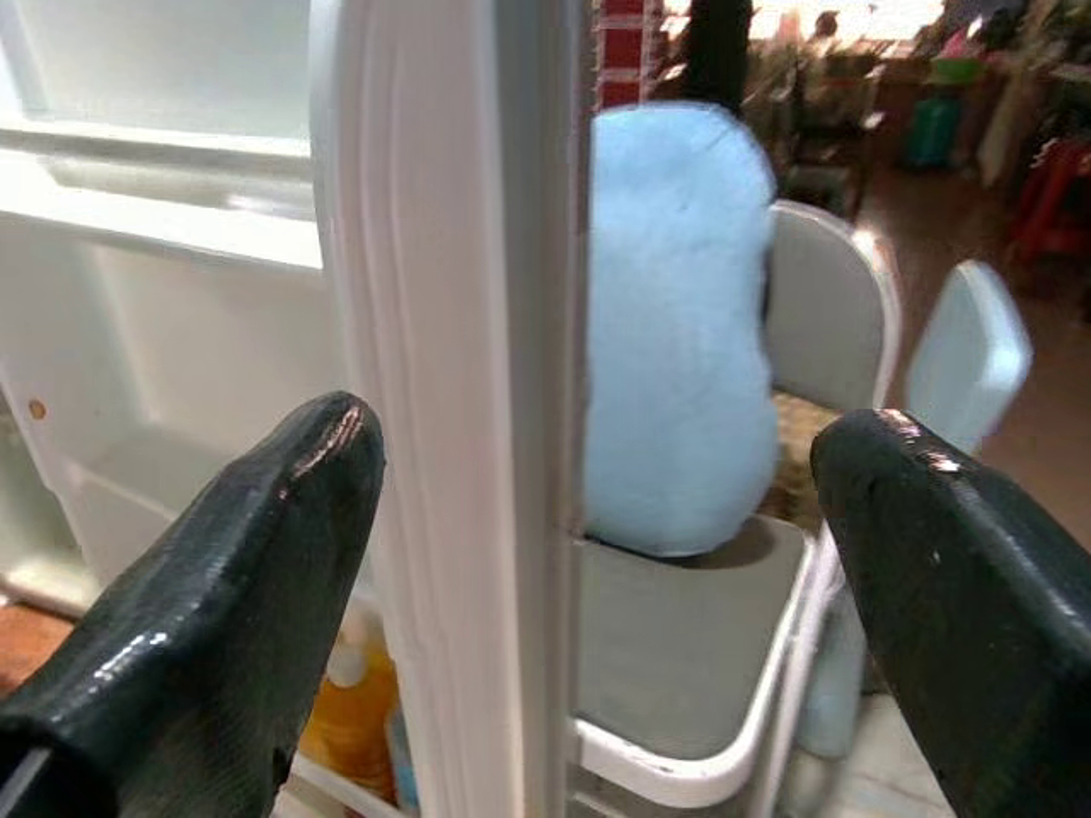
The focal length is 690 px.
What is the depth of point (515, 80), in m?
0.23
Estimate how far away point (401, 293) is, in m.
0.26
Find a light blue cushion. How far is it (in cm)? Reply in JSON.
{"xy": [679, 459], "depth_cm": 65.5}
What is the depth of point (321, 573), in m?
0.08
